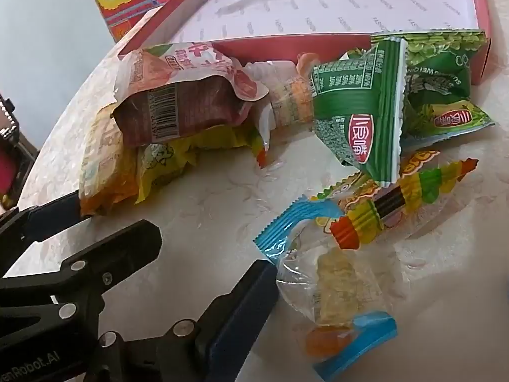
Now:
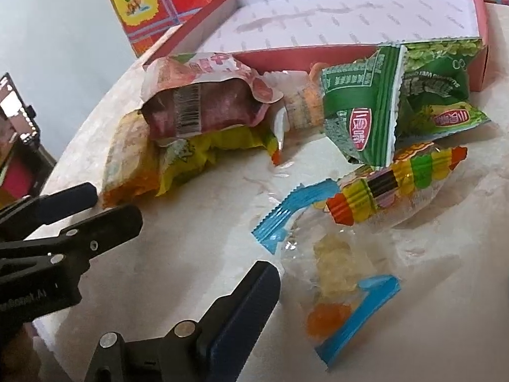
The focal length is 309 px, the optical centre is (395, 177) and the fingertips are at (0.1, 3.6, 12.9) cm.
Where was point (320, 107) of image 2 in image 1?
[310, 103]
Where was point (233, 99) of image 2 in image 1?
[214, 97]
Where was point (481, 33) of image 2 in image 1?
[482, 24]
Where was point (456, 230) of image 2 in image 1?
[458, 240]
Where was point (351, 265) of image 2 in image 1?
[353, 288]
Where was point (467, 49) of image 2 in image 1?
[470, 43]
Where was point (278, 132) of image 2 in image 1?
[263, 131]
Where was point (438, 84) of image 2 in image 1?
[439, 81]
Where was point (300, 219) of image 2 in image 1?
[300, 237]
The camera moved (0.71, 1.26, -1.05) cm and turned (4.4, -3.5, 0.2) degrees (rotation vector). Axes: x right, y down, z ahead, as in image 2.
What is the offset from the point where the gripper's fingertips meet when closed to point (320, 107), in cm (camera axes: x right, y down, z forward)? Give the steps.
In image 1: (310, 103)
Lens distortion: small
With the camera's turn undone = (310, 103) rotated by (-4.4, 3.5, -0.2) degrees = (331, 129)
Parallax in y = 129 − 107 = 22 px
Pixels from centre = 129 − 177 = -48 px
Depth = (focal length × move down − pixels from centre × move ahead) ÷ parallax = (309 × 1.26 − (-48) × (-1.05)) ÷ 22 = (389.34 − 50.4) ÷ 22 = 338.94 ÷ 22 = 15.4 cm
Right of the camera ≈ -3.9 cm
Down from the camera ≈ -3.6 cm
Offset = (right, down, depth) − fingertips = (-3.9, -3.6, 15.4) − (0.1, 3.6, 12.9) = (-4.0, -7.2, 2.5) cm
If I closed now, would that point be between the fingertips? no
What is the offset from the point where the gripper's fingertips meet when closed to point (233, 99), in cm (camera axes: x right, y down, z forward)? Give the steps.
In image 1: (214, 97)
Lens distortion: large, but it mostly cancels out here
With the camera's turn undone = (214, 97) rotated by (-4.4, 3.5, -0.2) degrees = (241, 125)
Parallax in y = 125 − 99 = 26 px
Pixels from centre = 125 − 177 = -52 px
Depth = (focal length × move down − pixels from centre × move ahead) ÷ parallax = (309 × 1.26 − (-52) × (-1.05)) ÷ 26 = (389.34 − 54.6) ÷ 26 = 334.74 ÷ 26 = 12.9 cm
Right of the camera ≈ -7.8 cm
Down from the camera ≈ -3.7 cm
Offset = (right, down, depth) − fingertips = (-7.8, -3.7, 12.9) − (0.1, 3.6, 12.9) = (-7.9, -7.3, 0.0) cm
If I closed now, would that point be between the fingertips? no
